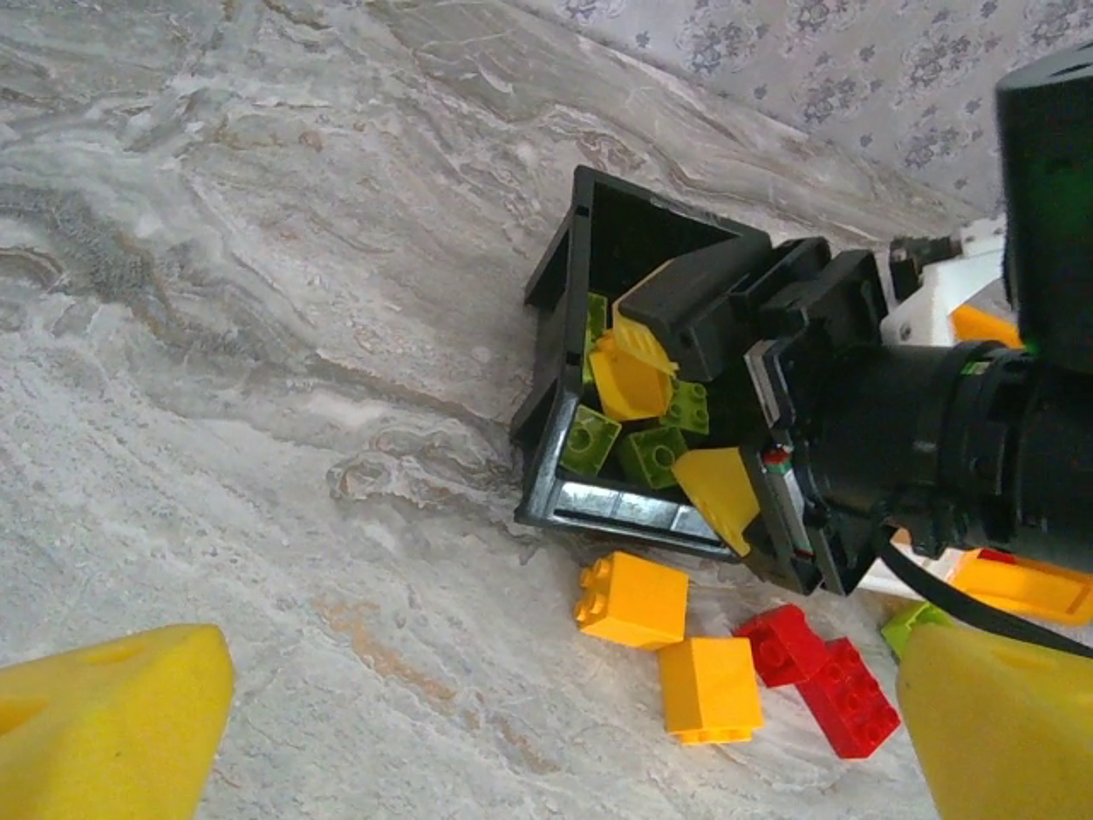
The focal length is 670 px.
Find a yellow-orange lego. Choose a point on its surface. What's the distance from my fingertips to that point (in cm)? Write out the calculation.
Where the fingertips would meet: at (564, 663), depth ≈ 9.3 cm
Yellow-orange lego: at (632, 605), depth ≈ 29.6 cm
Ahead = object depth − fingertip depth = 29.6 − 9.3 = 20.3 cm
Right of the fingertips ≈ 3.3 cm
Down from the fingertips ≈ 5.1 cm
Distance = √(ahead² + right² + down²) = √(20.3² + 3.3² + 5.1²) = 21.2 cm
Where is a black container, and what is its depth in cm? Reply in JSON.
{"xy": [620, 231], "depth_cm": 37.2}
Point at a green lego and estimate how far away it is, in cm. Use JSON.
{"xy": [651, 451], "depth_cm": 34.7}
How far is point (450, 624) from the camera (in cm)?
29.5
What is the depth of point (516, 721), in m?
0.29
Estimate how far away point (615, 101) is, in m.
0.52
